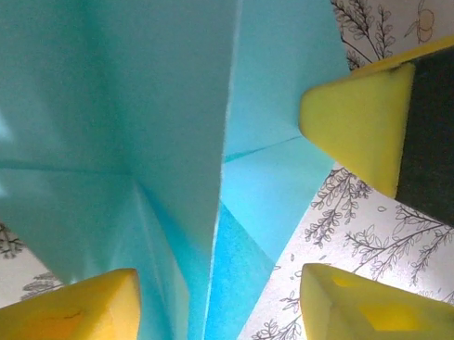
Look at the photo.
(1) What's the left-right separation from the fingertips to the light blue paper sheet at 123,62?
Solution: Left: 2.7 centimetres
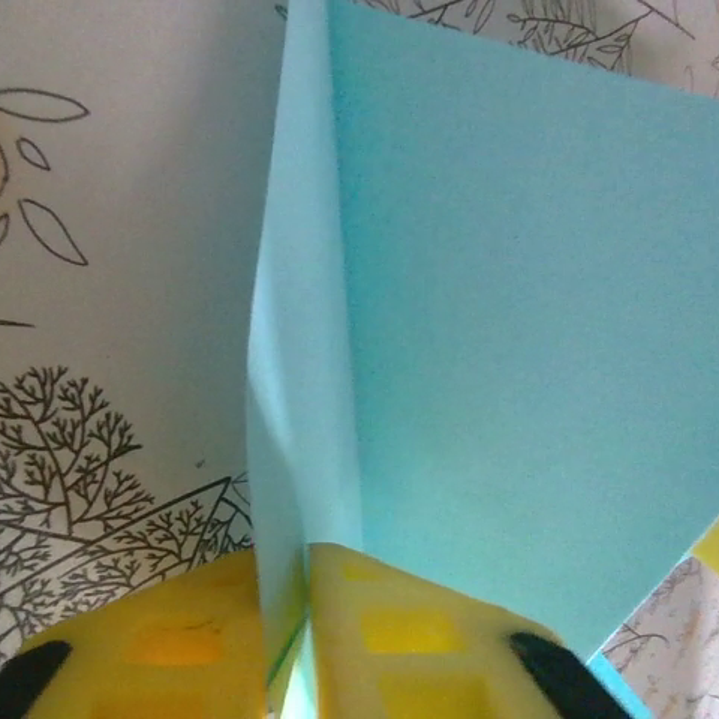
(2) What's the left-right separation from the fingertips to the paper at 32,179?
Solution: Left: 3.1 centimetres
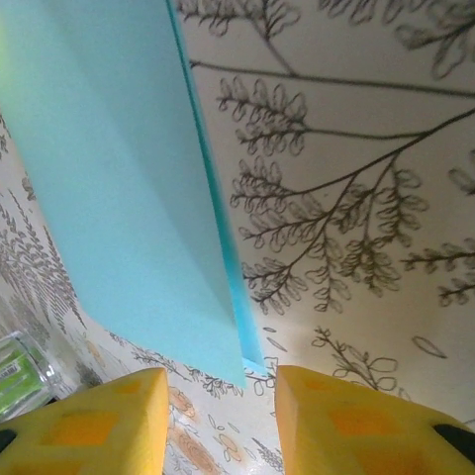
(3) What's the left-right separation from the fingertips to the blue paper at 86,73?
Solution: Left: 3.4 centimetres
